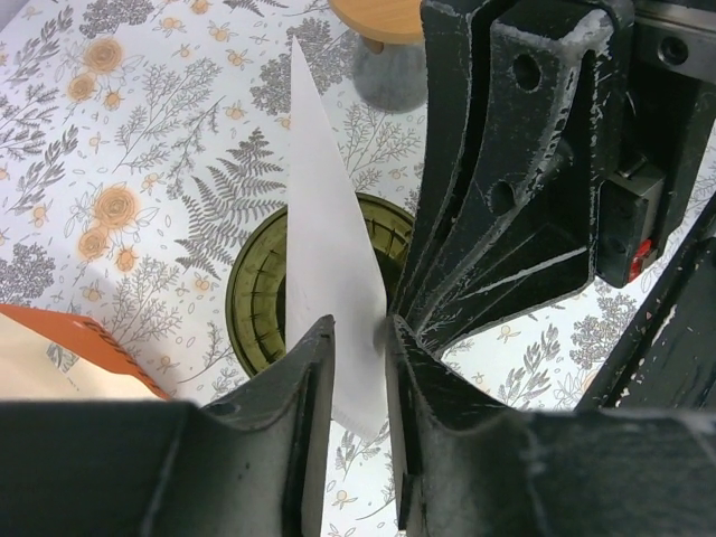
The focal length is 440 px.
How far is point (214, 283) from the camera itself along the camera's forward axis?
16.49 inches

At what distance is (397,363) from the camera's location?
4.12 inches

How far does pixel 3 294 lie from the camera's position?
0.423 metres

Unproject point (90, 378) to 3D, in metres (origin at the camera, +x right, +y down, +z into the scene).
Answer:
(-0.253, 0.100, 0.400)

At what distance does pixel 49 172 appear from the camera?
44.4cm

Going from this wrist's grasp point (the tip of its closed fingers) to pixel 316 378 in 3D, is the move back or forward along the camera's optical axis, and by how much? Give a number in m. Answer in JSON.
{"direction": "back", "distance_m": 0.054}

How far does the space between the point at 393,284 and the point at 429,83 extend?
0.432 ft

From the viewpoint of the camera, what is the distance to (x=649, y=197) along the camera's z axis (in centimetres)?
11.8

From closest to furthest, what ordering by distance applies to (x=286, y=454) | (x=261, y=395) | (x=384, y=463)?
(x=286, y=454) → (x=261, y=395) → (x=384, y=463)

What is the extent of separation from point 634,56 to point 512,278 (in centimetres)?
7.4

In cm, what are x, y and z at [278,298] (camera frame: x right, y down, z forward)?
(-4.5, 1.5, 22.9)

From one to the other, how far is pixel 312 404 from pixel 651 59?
10.1 cm

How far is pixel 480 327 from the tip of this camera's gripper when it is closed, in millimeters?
48

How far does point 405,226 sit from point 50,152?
1.404 ft

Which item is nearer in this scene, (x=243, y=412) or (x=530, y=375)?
(x=243, y=412)

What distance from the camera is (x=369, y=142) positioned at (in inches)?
17.27

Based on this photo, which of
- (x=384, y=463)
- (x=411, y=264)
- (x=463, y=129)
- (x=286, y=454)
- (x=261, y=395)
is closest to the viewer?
(x=286, y=454)

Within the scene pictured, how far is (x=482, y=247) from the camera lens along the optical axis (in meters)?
0.128

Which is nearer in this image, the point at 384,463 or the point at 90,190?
the point at 384,463

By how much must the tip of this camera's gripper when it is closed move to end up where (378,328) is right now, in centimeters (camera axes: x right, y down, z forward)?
(0.7, 0.3, 1.8)

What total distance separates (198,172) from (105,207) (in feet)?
0.325

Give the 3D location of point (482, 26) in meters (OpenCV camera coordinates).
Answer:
(0.028, -0.058, 0.103)

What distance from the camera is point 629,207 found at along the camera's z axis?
12.0 centimetres

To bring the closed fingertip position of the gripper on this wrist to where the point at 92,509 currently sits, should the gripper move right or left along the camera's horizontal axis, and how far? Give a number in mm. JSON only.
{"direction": "left", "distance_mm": 16}

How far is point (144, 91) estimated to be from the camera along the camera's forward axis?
0.456 m

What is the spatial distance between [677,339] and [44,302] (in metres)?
0.597
